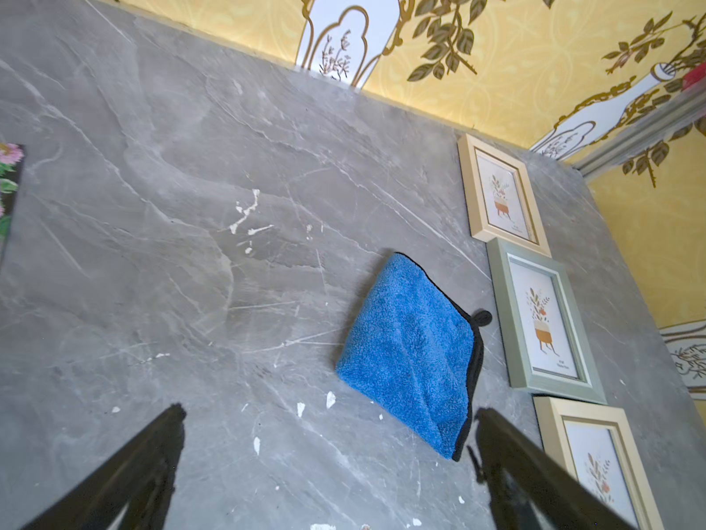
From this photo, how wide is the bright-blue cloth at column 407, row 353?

Best guess: 15 centimetres.

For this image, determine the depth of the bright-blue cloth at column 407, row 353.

It's roughly 30 centimetres from the lens.

